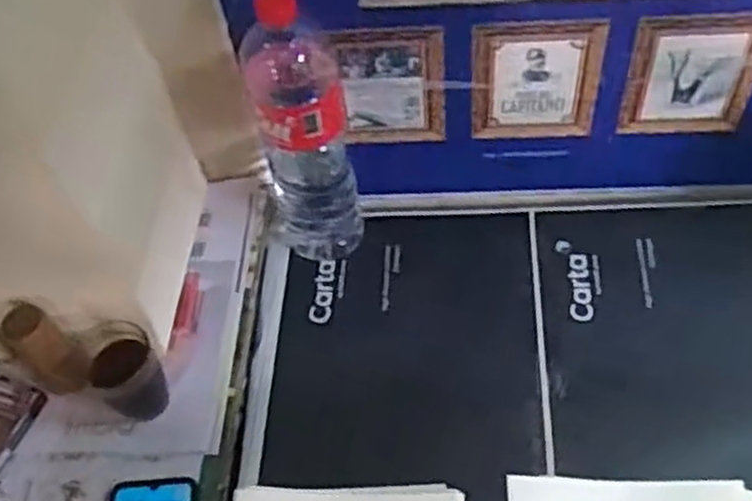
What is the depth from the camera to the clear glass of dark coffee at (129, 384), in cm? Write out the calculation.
Opposite edges: (130, 337), (130, 419)
Actual size across the view ≈ 7.6 cm
Apparent size = 419 − 337 = 82 px
Focal length ≈ 790 px
Distance from the camera = focal length × actual size ÷ apparent size = 790 × 7.6 ÷ 82 = 73.2 cm
